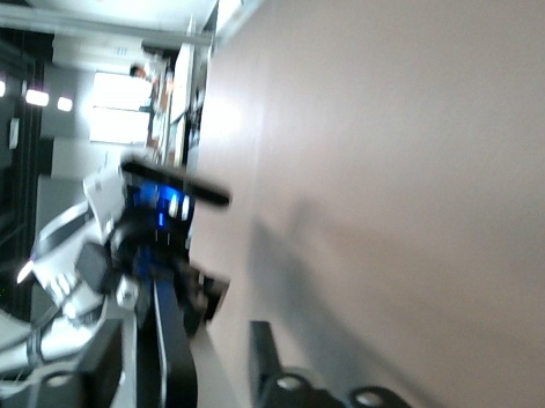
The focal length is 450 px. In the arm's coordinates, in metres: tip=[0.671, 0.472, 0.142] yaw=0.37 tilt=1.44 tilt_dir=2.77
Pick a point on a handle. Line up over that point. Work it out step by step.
Handle: at (167, 347)
Where the gripper would land: (528, 353)
Error right in the image ≈ -0.013 m
Error up in the image ≈ 0.002 m
Image right, in the arm's axes = (cos(yaw), sin(yaw)) = (cos(0.37), sin(0.37)) = (0.932, 0.362)
Image up, in the arm's axes = (-sin(yaw), cos(yaw)) = (-0.362, 0.932)
Move = error right * image right + error up * image up = -0.013 * (0.932, 0.362) + 0.002 * (-0.362, 0.932) = (-0.013, -0.003) m
Goal = tip + move = (0.671, 0.472) + (-0.013, -0.003) = (0.658, 0.469) m
Length of the move = sqrt((-0.013)^2 + (-0.003)^2) = 0.013 m
Already lined up (within 0.02 m)? 0.013 < 0.02, so yes
